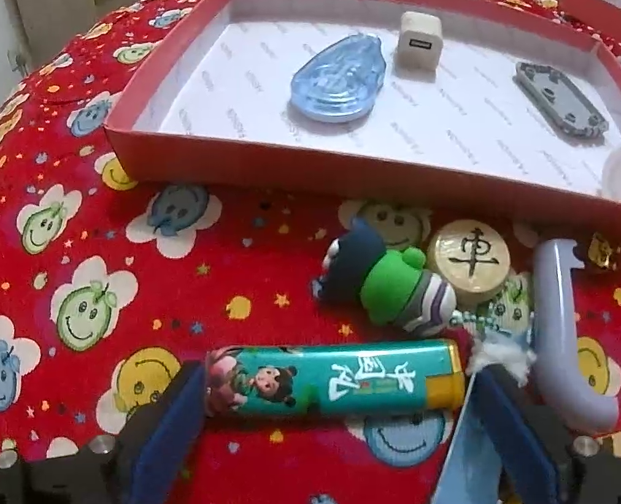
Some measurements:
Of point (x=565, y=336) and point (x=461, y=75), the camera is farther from point (x=461, y=75).
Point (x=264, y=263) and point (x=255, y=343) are 3 centimeters apart.
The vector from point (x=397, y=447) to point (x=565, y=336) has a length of 7 centimeters.
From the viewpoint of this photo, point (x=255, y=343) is 12 centimeters away.
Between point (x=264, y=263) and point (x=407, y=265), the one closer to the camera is point (x=407, y=265).
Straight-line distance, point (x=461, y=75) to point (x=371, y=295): 16 centimeters.
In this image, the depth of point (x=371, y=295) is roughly 11 centimeters.
